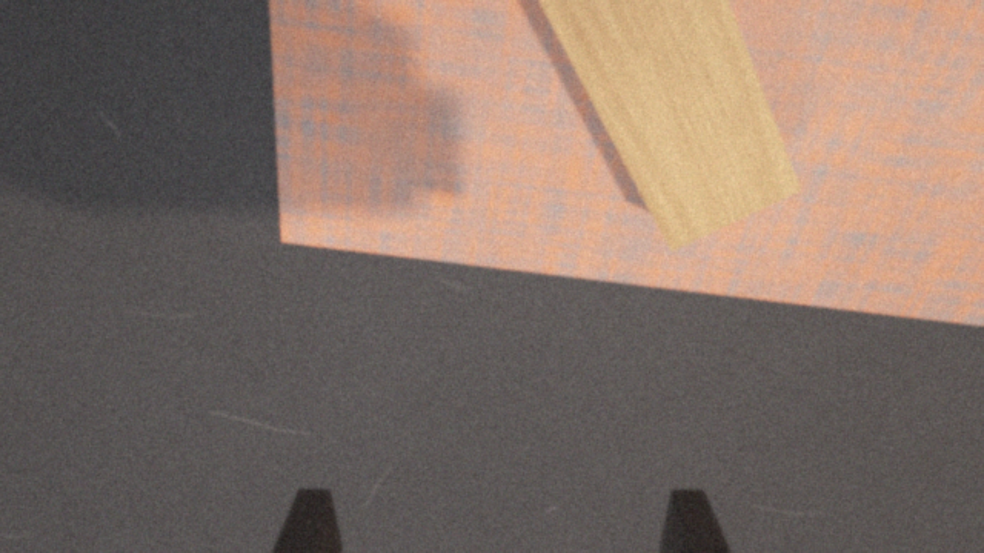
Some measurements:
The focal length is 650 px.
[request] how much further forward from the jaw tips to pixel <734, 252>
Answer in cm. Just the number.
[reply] 10.9
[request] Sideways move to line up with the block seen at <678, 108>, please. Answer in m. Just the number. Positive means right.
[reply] +0.047
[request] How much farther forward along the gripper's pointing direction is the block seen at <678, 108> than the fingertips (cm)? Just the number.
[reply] 8.7
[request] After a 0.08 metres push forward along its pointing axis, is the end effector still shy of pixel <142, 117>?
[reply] yes
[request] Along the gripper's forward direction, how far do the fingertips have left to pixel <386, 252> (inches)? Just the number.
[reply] 4.3
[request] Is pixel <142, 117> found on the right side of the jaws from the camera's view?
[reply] no
